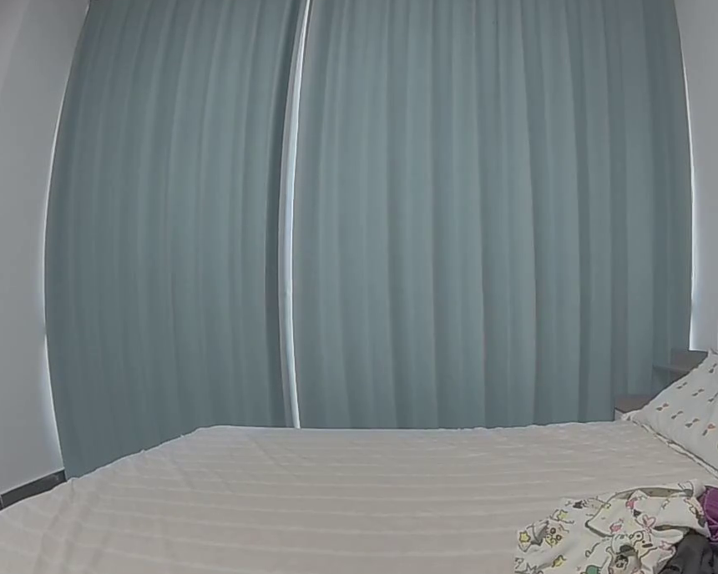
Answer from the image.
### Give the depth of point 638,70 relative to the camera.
around 1.673 m

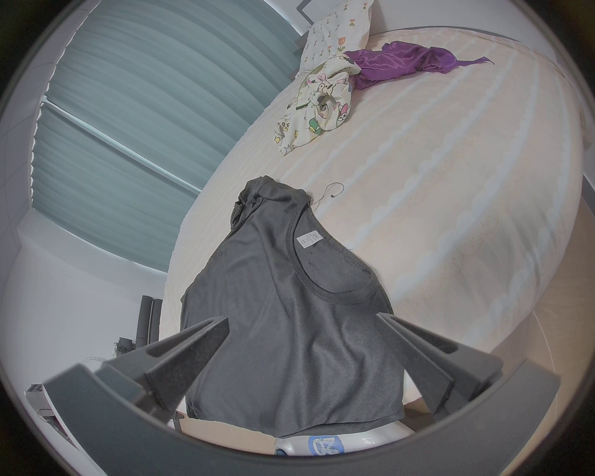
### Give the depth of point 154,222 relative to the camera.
around 1.539 m

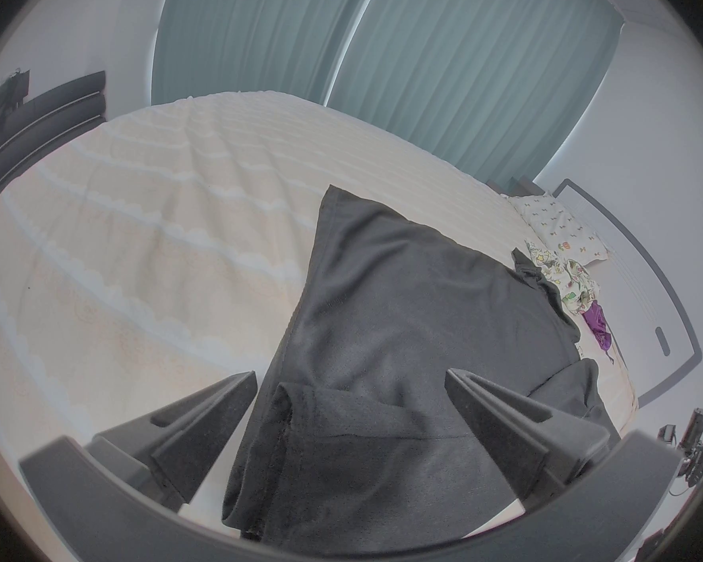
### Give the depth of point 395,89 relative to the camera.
around 1.019 m

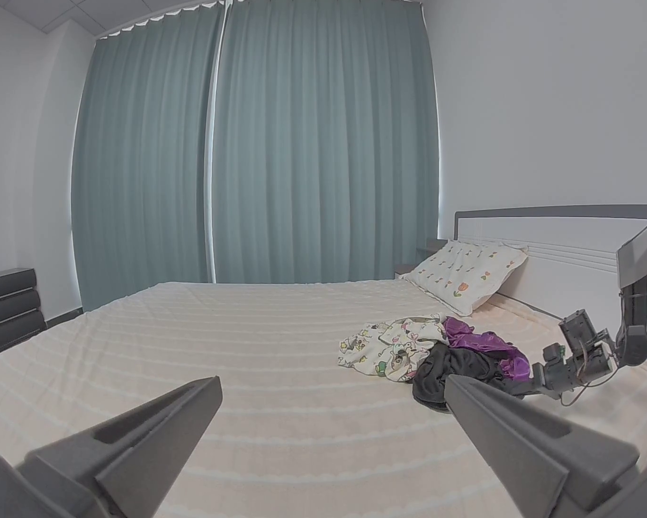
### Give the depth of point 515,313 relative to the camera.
around 0.852 m

